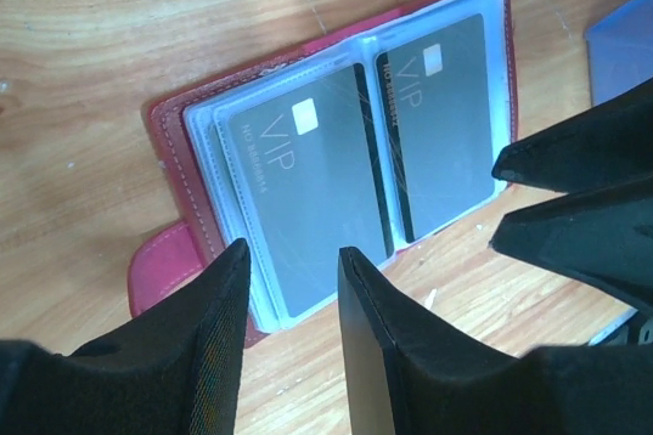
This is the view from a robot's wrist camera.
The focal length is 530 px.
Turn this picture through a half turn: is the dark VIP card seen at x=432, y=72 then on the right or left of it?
Left.
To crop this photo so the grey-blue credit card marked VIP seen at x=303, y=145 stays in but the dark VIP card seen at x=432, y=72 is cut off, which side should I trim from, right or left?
Right.
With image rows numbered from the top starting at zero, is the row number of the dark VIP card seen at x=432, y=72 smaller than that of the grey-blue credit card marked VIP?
Yes.
